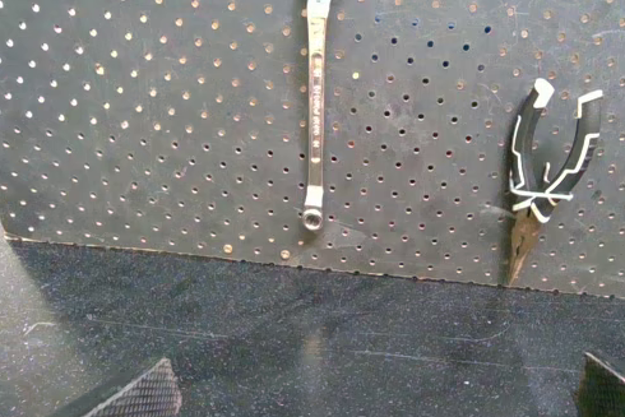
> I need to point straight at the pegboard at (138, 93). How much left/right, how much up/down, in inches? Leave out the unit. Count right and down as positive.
-7.7, -1.0
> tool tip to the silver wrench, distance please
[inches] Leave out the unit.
10.2
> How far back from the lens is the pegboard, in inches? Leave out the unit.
12.7
